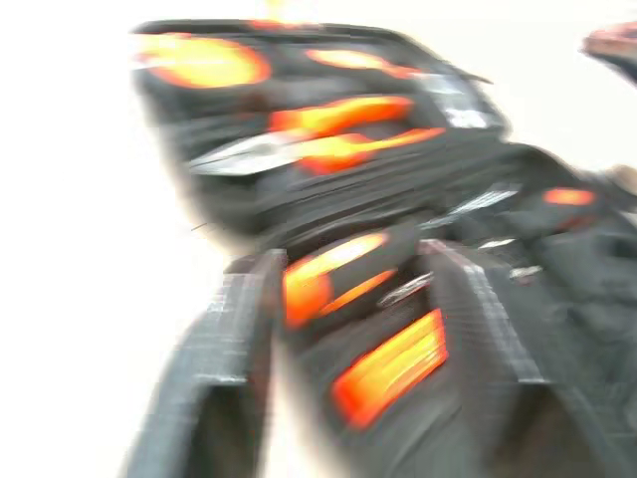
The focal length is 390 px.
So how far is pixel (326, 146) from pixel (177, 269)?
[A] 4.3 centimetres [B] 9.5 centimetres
B
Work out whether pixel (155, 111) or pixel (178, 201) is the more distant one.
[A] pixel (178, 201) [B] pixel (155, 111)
B
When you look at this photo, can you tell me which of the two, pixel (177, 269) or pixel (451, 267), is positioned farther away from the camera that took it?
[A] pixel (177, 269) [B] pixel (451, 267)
A
